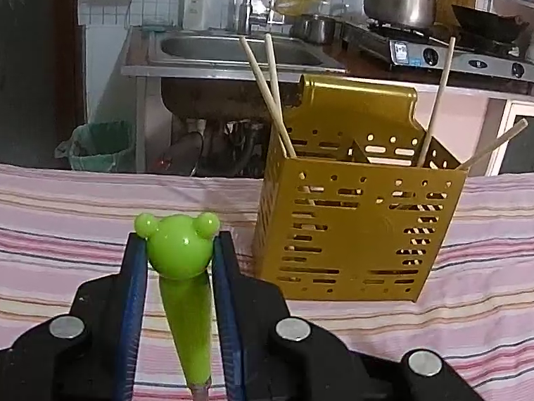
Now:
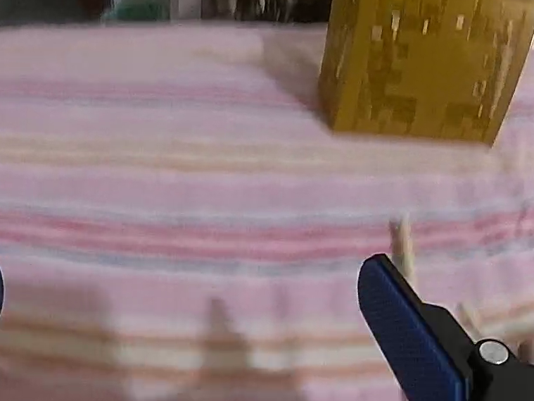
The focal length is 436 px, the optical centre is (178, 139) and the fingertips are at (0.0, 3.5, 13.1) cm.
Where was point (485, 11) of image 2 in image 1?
[406, 188]
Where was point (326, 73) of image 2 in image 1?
[257, 236]
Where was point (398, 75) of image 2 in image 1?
[318, 250]
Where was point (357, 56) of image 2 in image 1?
[278, 233]
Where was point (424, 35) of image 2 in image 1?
[343, 215]
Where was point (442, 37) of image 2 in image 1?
[362, 214]
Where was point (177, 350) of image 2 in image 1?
out of view
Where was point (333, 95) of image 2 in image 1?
[259, 261]
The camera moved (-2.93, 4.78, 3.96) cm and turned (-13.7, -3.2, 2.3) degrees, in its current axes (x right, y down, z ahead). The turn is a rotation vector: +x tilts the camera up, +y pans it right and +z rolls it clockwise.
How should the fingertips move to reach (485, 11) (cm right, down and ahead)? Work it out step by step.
Match in image 1: (406, 188)
Lens distortion: too large to triangulate
Estimated depth ~ 23.7 cm
Right of the camera ~ 21.3 cm
Down from the camera ~ -8.9 cm
From the fingertips = (right, down, depth) - fingertips = (21.3, -8.9, 23.7) - (0.0, 3.5, 13.1) = (21.3, -12.4, 10.6) cm
Between the fingers? no
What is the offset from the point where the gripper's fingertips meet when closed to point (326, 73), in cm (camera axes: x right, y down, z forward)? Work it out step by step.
Match in image 1: (257, 236)
Lens distortion: too large to triangulate
Estimated depth ~ 34.2 cm
Right of the camera ~ 12.2 cm
Down from the camera ~ -5.4 cm
From the fingertips = (right, down, depth) - fingertips = (12.2, -5.4, 34.2) - (0.0, 3.5, 13.1) = (12.2, -8.9, 21.1) cm
Between the fingers? no
